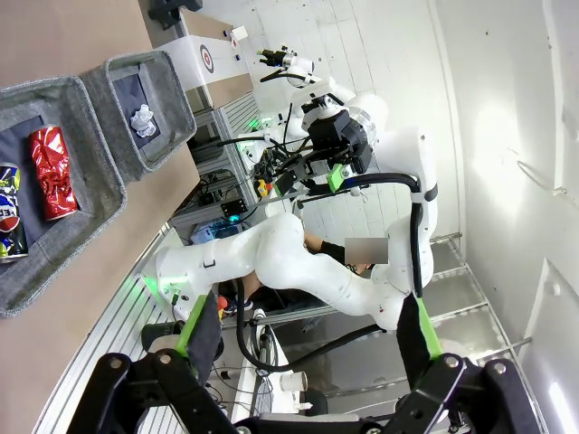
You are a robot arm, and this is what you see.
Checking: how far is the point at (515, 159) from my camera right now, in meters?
Roughly 2.123 meters.

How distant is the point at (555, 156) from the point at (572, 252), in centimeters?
My estimate is 63.4 centimeters.

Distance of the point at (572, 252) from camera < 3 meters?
yep

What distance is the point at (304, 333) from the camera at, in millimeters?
The depth is 3088 millimeters.

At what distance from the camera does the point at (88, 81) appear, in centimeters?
Maybe 43.9 centimeters.

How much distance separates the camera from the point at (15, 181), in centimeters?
28.8 centimeters from the camera.

